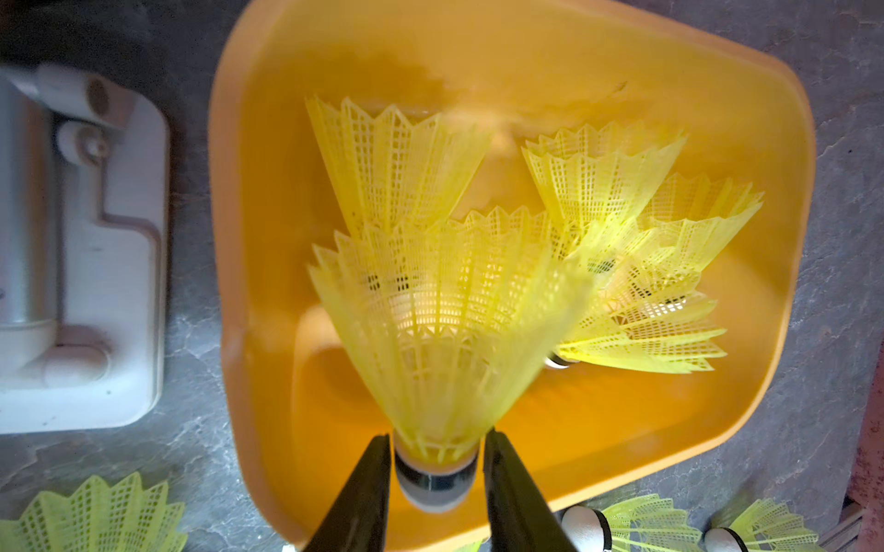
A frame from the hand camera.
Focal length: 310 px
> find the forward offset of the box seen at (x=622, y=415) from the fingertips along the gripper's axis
Roughly 52 mm.
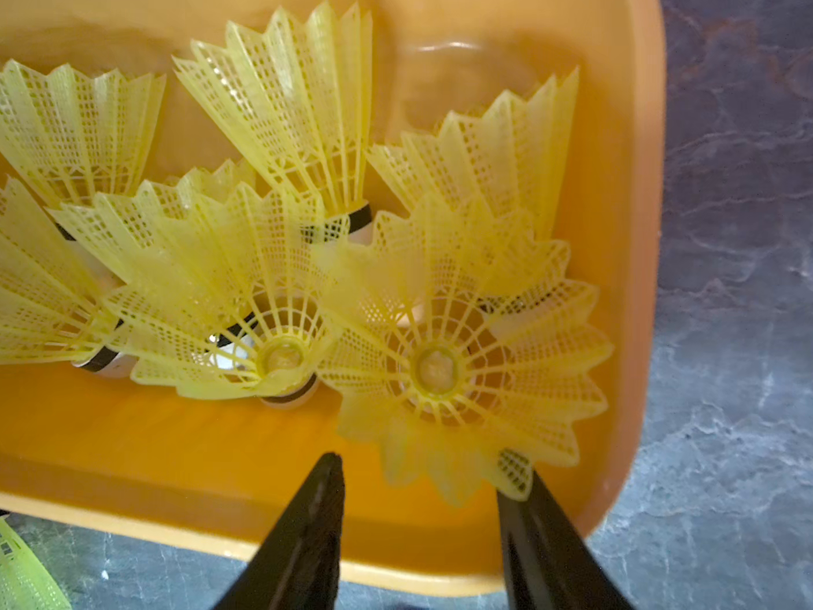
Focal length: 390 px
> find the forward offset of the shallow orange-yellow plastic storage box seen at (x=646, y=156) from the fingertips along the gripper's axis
Roughly 18 mm.
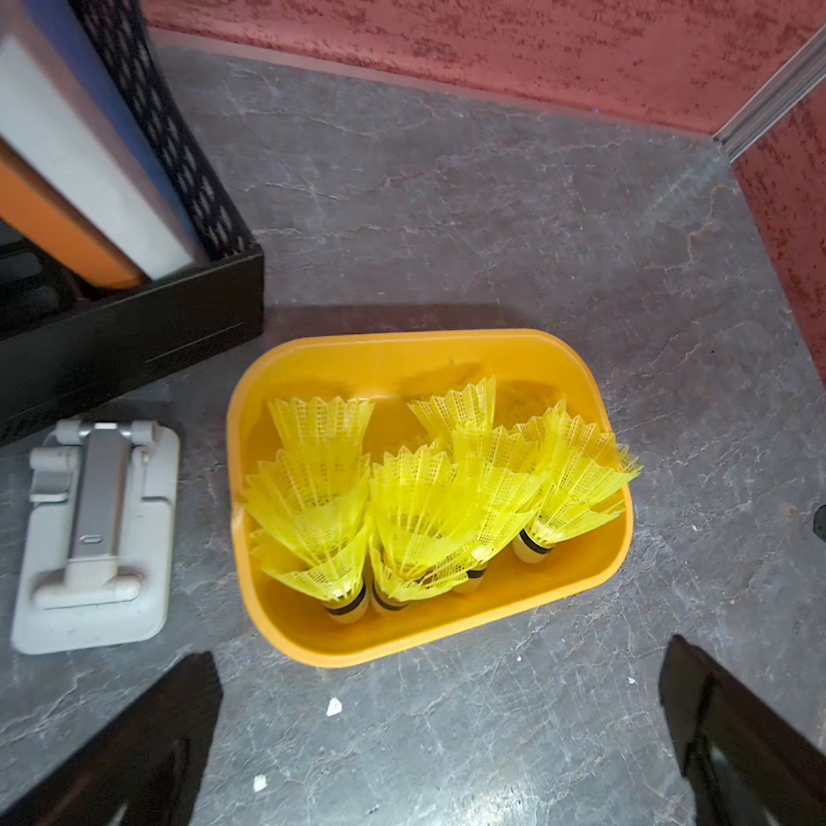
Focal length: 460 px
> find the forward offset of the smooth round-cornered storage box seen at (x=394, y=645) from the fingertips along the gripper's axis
Roughly 96 mm.
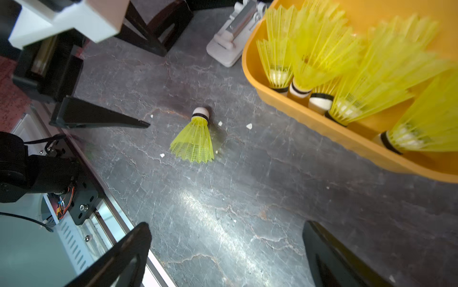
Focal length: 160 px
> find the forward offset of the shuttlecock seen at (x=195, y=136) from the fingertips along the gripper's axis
Roughly 140 mm.
